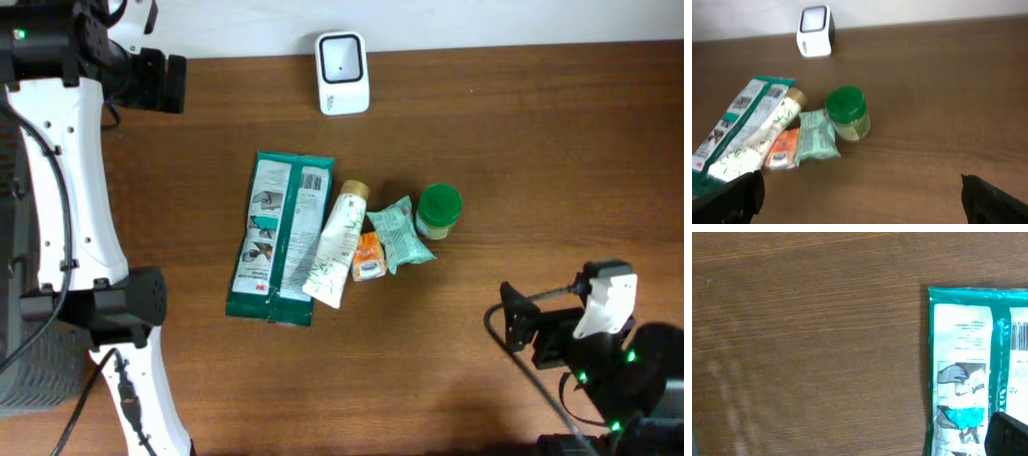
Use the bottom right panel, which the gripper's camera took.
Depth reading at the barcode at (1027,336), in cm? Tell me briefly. Depth: 34.4 cm.
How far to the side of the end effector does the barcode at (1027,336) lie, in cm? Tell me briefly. For the barcode at (1027,336): 21.3 cm right.
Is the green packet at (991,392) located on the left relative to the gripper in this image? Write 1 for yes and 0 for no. 0
